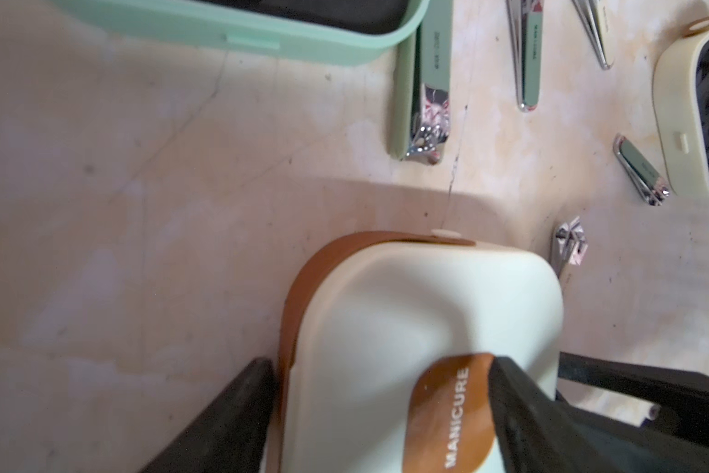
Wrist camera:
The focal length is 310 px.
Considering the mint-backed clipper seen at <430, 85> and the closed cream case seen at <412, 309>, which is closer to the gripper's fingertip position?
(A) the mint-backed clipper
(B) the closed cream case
B
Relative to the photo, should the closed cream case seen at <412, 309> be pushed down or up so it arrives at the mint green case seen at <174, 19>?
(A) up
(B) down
A
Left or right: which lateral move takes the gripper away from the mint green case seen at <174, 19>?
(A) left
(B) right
B
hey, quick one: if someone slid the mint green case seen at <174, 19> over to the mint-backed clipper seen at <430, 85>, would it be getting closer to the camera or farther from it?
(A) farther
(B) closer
A
